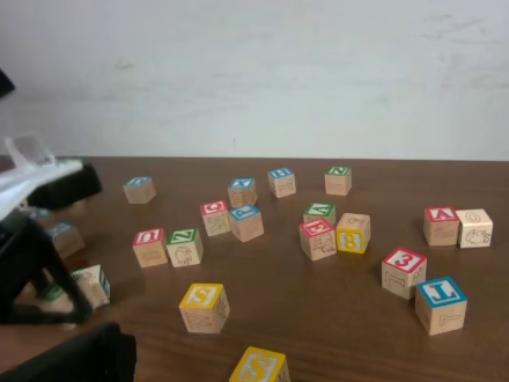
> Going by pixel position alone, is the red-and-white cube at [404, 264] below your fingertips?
No.
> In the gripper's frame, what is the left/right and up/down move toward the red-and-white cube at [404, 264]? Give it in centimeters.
Move 8.3 cm to the right and 11.5 cm down.
